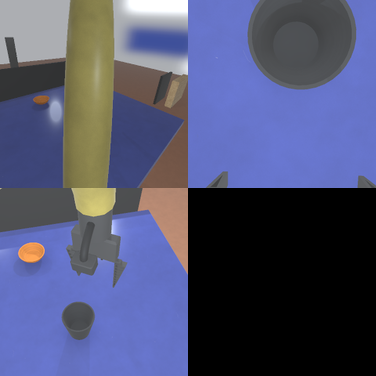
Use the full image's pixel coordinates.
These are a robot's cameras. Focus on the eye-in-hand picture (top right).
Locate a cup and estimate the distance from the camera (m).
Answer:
(301, 35), 0.227 m

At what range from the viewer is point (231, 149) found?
0.815 feet

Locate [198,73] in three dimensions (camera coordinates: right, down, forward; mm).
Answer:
(-89, -22, 237)

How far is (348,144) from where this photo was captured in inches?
9.70

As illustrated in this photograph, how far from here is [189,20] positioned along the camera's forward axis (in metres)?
0.230

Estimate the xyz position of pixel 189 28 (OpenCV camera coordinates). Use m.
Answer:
(-0.097, -0.068, 0.231)

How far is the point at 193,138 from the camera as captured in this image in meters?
0.247

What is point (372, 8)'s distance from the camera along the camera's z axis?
0.227m

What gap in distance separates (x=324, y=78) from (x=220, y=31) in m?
0.131

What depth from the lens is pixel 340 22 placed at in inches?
6.59

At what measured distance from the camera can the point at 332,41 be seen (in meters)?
0.189

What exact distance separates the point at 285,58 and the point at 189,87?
10.8cm

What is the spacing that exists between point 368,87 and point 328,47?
0.237 ft

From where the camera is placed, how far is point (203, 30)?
231mm
